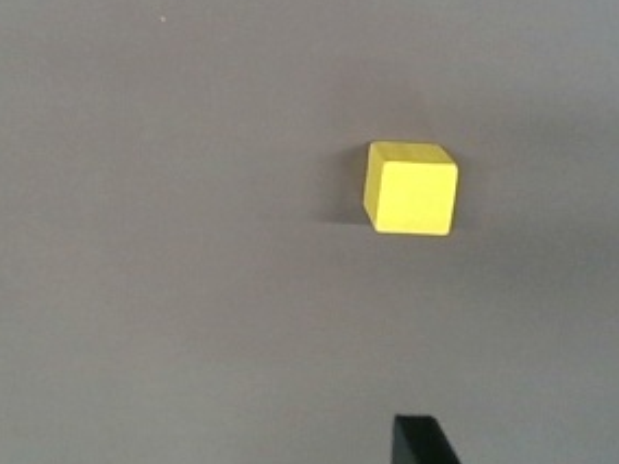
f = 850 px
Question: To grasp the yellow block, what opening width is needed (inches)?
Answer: 2.2 inches.

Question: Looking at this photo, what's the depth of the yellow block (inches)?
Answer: 21.6 inches.

